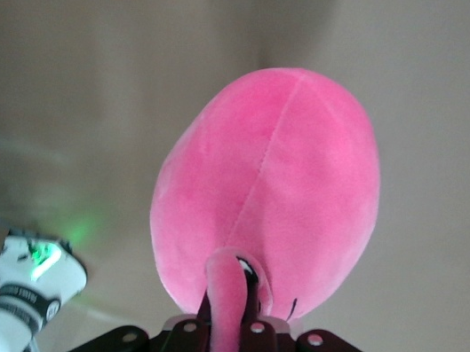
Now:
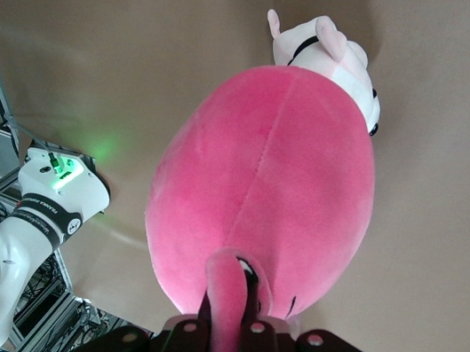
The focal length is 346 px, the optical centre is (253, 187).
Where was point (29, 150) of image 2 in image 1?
[6, 240]
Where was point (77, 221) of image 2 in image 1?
[56, 305]
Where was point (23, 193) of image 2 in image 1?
[1, 285]
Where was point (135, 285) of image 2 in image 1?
out of view
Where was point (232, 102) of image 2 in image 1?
moved
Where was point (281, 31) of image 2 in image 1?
hidden
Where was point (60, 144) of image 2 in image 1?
[38, 231]
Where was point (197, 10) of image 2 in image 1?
[160, 116]
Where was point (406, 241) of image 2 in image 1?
[360, 289]
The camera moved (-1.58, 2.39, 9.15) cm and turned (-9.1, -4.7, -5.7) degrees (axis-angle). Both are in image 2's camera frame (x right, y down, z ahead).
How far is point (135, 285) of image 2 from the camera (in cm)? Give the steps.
Same point in image 1: out of view, so can't triangulate
Depth ≈ 110.0 cm
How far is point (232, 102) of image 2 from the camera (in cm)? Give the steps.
Same point in image 1: it moved, so can't triangulate
Depth ≈ 18.9 cm
